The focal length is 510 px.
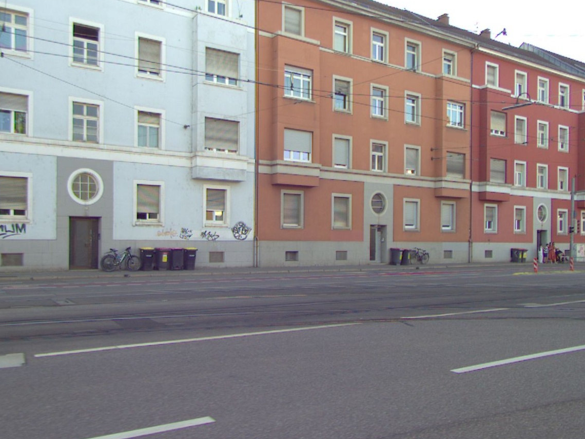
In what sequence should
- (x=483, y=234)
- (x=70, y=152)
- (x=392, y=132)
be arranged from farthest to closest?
(x=483, y=234) → (x=392, y=132) → (x=70, y=152)

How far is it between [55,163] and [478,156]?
1152 inches

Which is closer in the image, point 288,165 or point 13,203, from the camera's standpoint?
point 13,203

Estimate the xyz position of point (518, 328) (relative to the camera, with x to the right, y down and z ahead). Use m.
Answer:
(3.55, 1.66, 8.31)

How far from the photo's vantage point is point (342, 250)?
1220 inches

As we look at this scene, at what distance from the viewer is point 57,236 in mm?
21314

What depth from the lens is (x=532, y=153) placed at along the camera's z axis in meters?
42.8

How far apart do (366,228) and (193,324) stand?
2500 centimetres

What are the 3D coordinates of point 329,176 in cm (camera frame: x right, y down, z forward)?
(212, -245, 3041)

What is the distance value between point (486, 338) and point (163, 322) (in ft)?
16.1

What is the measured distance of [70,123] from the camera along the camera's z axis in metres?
22.1

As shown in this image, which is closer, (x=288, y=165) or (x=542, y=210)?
(x=288, y=165)

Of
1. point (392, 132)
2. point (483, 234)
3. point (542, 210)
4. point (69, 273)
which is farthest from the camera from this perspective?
point (542, 210)

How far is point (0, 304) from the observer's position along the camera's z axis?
32.9 feet

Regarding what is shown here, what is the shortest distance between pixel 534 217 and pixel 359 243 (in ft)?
61.7

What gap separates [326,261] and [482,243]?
1468 cm

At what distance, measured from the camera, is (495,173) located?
39161 mm

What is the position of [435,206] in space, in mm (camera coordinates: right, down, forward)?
(9690, -802, 35765)

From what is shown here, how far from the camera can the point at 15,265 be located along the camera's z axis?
20316 mm

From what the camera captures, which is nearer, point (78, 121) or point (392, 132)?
point (78, 121)

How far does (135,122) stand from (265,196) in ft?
25.9

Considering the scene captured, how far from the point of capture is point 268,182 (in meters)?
27.9

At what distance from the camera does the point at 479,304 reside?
11.4 m
